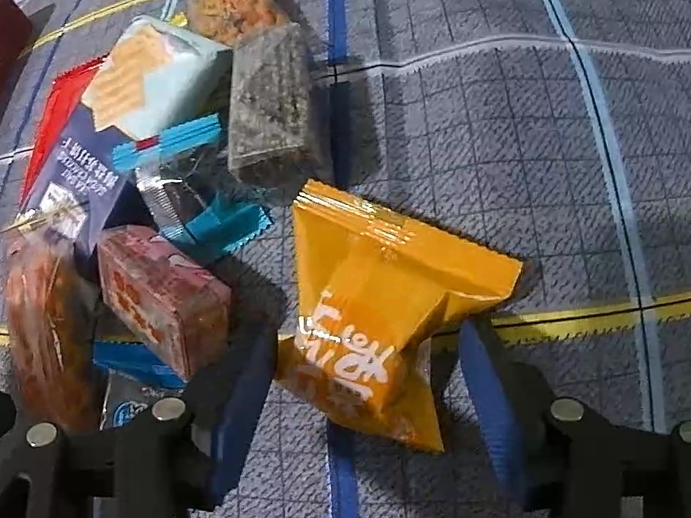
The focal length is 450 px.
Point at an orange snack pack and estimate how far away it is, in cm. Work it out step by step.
Location: (384, 279)
Opposite edges: (333, 421), (414, 219)
Size in pixels = √((414 - 333)² + (421 - 219)²) = 218 px
Real size ≈ 6.2 cm
Depth = focal length · real size / size in pixels = 450 · 6.2 / 218 = 12.8 cm
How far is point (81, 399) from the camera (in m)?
0.13
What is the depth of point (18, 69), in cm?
25.5
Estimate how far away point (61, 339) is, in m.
0.13
